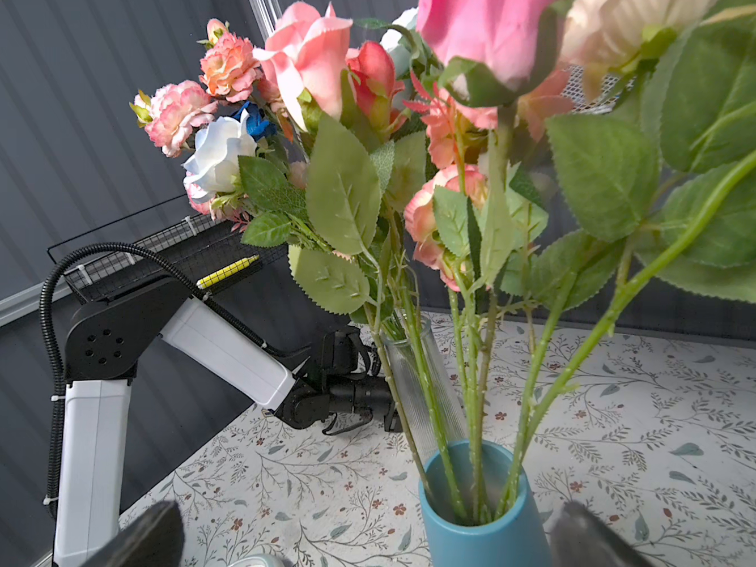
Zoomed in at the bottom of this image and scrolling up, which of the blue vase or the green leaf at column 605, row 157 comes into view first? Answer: The blue vase.
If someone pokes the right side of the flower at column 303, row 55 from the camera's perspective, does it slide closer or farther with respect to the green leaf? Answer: Farther.
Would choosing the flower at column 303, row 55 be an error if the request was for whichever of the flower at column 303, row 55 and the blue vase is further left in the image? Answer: No.
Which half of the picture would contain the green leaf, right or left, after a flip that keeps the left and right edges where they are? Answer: Right.
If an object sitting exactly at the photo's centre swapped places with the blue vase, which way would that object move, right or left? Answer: Right.
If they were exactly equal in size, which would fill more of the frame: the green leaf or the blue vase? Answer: The green leaf.
